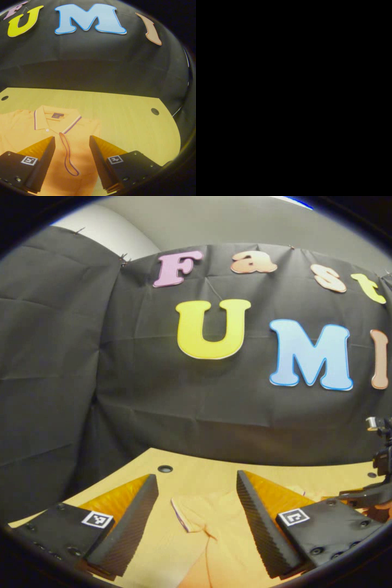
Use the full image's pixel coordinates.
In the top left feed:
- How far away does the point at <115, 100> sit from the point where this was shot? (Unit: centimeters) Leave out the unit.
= 42
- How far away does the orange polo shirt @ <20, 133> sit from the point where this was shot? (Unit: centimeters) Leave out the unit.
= 17
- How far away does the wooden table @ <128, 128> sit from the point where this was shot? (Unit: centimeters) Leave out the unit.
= 28
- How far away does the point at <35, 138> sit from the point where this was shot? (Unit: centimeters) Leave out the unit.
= 18
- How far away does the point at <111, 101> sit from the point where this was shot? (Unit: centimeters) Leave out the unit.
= 41
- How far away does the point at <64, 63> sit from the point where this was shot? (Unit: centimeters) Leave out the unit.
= 37
